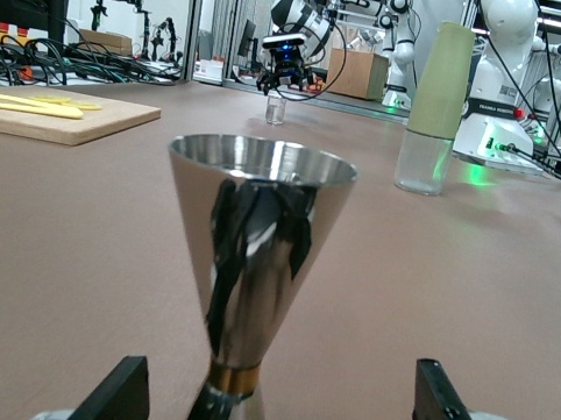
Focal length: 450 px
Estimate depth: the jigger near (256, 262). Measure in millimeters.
about 102 millimetres
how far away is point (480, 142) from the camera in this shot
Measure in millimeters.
about 1068 millimetres
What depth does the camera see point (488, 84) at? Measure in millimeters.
about 1038 millimetres
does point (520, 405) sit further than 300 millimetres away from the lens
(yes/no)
no
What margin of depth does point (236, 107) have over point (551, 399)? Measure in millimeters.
about 1036 millimetres
